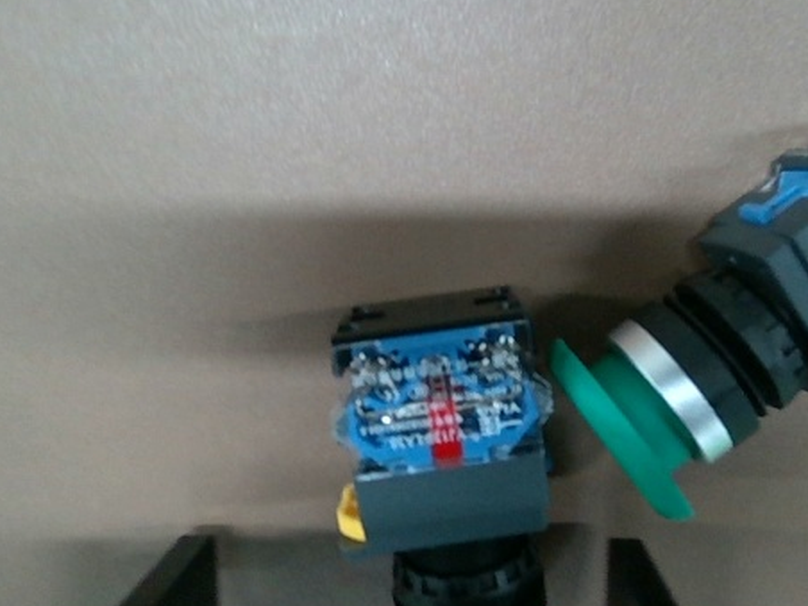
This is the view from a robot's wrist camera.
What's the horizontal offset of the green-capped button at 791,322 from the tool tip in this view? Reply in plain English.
Compared with the fingertips, the green-capped button at 791,322 sits off to the side by 66 mm right.
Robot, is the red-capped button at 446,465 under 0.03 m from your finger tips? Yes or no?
No.
